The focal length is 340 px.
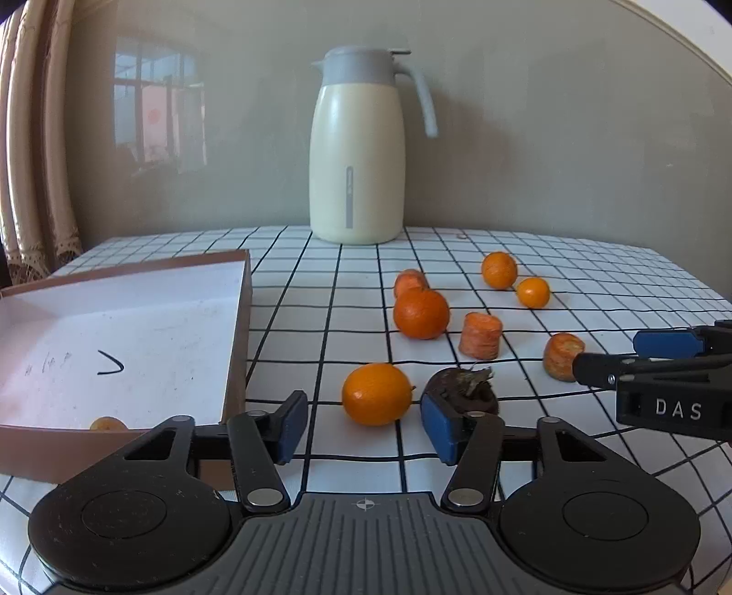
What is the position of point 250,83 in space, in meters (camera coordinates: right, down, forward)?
(-0.190, -0.385, 0.448)

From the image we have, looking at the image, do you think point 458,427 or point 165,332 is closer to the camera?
point 458,427

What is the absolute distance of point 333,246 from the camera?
45.3 cm

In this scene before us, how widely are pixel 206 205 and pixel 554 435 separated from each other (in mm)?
617

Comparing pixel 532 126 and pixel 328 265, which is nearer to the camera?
pixel 328 265

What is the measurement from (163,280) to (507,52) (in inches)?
24.21

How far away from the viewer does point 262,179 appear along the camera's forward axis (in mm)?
528

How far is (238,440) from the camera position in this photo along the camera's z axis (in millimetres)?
82

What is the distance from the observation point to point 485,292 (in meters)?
0.337

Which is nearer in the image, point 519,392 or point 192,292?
point 519,392

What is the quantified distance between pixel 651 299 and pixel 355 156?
1.426 ft

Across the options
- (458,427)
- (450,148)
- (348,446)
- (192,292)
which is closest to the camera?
(458,427)

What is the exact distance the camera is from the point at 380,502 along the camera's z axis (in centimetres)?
6.0

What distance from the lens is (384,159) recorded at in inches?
16.00

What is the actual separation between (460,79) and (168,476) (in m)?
0.606

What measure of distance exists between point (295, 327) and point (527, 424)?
0.620ft

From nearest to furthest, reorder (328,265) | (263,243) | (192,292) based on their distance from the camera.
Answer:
(192,292) → (328,265) → (263,243)

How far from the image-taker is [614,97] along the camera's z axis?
0.429 m

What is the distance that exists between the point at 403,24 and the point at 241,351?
0.550 m

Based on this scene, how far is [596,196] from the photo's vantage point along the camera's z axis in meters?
0.530

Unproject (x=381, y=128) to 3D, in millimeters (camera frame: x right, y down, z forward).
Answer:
(20, -236, 387)

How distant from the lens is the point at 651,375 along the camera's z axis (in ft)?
0.327

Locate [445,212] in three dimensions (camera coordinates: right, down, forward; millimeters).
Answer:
(137, -177, 556)
